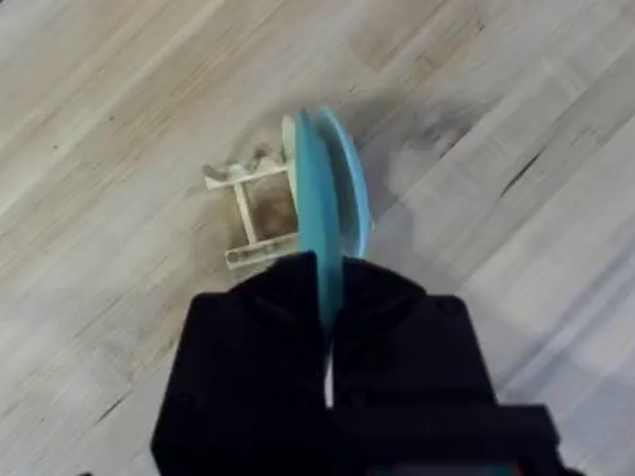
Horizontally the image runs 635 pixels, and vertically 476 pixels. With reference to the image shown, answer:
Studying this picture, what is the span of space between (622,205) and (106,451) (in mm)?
493

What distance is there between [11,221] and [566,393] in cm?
50.2

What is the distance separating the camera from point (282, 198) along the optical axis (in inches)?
16.32

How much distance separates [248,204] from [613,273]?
1.059ft

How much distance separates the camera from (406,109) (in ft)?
1.36

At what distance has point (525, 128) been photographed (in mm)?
417

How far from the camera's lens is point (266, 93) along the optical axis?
0.41 meters

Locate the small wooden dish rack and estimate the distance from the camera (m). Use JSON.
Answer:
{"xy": [246, 210], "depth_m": 0.408}

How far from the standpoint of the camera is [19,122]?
41.4 centimetres

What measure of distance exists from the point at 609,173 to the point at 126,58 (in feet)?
1.41

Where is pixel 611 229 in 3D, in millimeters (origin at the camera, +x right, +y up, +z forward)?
(257, 8, 419)

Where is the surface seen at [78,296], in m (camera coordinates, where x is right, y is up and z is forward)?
(-0.204, -0.050, 0.415)

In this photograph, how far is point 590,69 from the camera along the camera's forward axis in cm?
41.7

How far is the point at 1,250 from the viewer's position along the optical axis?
1.361 ft

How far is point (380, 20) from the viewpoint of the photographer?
16.35 inches

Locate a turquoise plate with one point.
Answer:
[327, 185]
